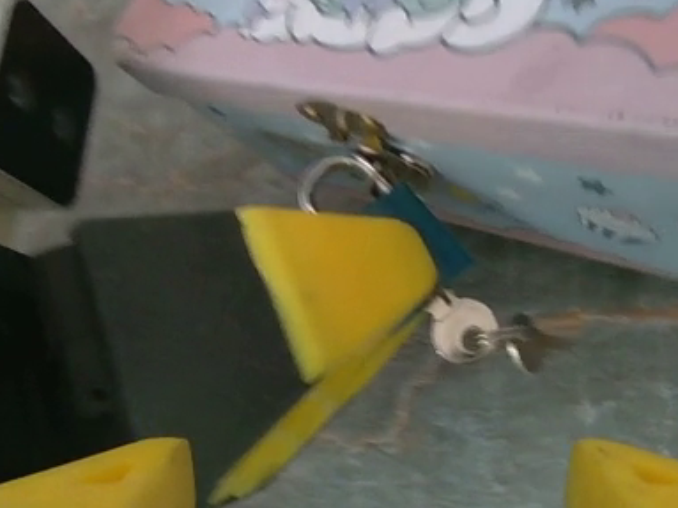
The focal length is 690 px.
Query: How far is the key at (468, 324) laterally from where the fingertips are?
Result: Right by 1.8 centimeters.
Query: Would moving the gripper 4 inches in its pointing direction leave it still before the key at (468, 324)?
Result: Nope.
